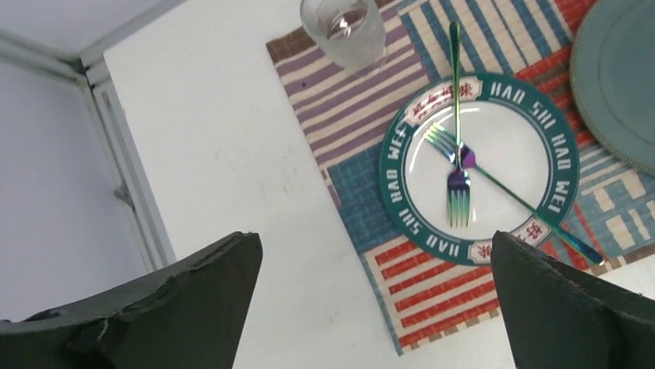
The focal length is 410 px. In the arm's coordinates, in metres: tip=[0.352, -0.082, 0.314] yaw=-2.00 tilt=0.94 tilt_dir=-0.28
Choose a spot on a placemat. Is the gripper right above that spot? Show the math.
Placemat: pixel (442, 286)
Going straight down, the gripper lands at: (428, 217)
Gap right in the image ≈ 0.016 m
Gap up in the image ≈ -0.073 m
Image right, in the arm's axes = (cos(yaw), sin(yaw)) = (cos(-2.00), sin(-2.00)) = (-0.416, -0.909)
Image up, in the arm's axes = (-sin(yaw), cos(yaw)) = (0.909, -0.416)
Move = gap right * image right + gap up * image up = 0.016 * (-0.416, -0.909) + (-0.073) * (0.909, -0.416) = (-0.073, 0.016) m
Goal = tip + move = (0.352, -0.082) + (-0.073, 0.016) = (0.279, -0.066) m
Distance to move = sqrt((-0.073)^2 + 0.016^2) = 0.075 m
Lined up (within 0.02 m)? 0.075 >= 0.02, so no
